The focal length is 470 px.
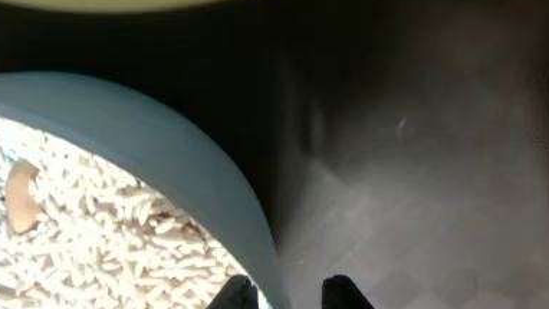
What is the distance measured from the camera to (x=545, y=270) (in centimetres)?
12.4

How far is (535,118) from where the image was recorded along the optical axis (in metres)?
0.105

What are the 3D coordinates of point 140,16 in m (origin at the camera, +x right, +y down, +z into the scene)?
(-0.029, -0.030, 0.100)

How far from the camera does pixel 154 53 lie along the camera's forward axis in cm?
10.3

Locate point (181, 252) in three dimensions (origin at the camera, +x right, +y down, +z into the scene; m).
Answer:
(-0.022, 0.024, 0.115)

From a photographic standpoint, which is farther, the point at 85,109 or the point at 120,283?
the point at 120,283

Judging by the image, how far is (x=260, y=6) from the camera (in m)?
0.098

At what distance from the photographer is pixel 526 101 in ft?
0.338

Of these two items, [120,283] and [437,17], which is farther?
[120,283]

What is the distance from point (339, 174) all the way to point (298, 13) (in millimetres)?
40

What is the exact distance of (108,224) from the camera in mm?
116

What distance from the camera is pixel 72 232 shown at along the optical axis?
118 millimetres

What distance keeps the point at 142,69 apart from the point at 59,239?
0.049m

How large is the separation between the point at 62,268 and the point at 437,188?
9.7cm

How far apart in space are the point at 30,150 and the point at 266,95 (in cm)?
5.8

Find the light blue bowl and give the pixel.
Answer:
(153, 148)

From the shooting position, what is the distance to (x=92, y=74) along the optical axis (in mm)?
108
